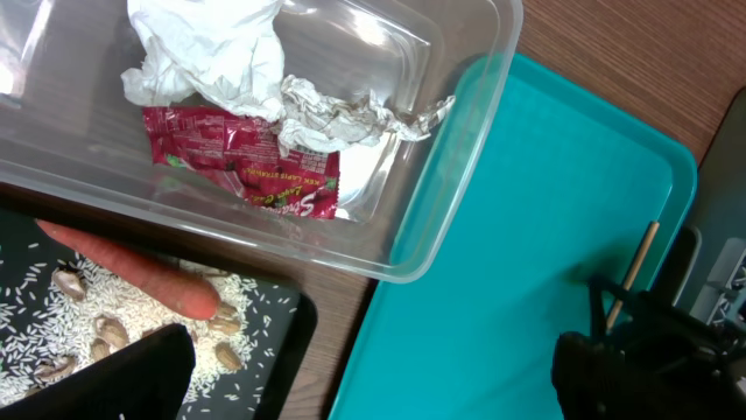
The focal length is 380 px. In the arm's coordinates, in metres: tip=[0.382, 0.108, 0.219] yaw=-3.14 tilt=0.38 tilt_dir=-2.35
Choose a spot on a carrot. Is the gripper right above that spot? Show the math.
Carrot: at (182, 291)
Spot straight below the gripper: (302, 212)
Offset right in the image ≈ -0.085 m
Offset up in the image ≈ -0.057 m
Image right, in the arm's axes = (cos(yaw), sin(yaw)) = (cos(-3.14), sin(-3.14)) = (-1.000, -0.002)
Image up, in the arm's axes = (-sin(yaw), cos(yaw)) = (0.002, -1.000)
Move = offset right · image right + offset up · image up = -0.085 · (-1.000, -0.002) + (-0.057) · (0.002, -1.000) = (0.085, 0.057) m
Target = tip + move = (0.382, 0.108) + (0.085, 0.057) = (0.467, 0.165) m
Length of the move = √(0.085² + 0.057²) = 0.102 m
Lined up (within 0.02 m)? 0.102 ≥ 0.02, so no
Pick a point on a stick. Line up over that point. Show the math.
Stick: at (644, 249)
Spot straight below the gripper: (302, 212)
Offset right in the image ≈ 0.368 m
Offset up in the image ≈ -0.063 m
Image right, in the arm's axes = (cos(yaw), sin(yaw)) = (cos(-3.14), sin(-3.14)) = (-1.000, -0.002)
Image up, in the arm's axes = (-sin(yaw), cos(yaw)) = (0.002, -1.000)
Move = offset right · image right + offset up · image up = 0.368 · (-1.000, -0.002) + (-0.063) · (0.002, -1.000) = (-0.368, 0.062) m
Target = tip + move = (0.382, 0.108) + (-0.368, 0.062) = (0.014, 0.170) m
Length of the move = √((-0.368)² + 0.062²) = 0.373 m
Lined up before the move (within 0.02 m)? 0.373 ≥ 0.02, so no
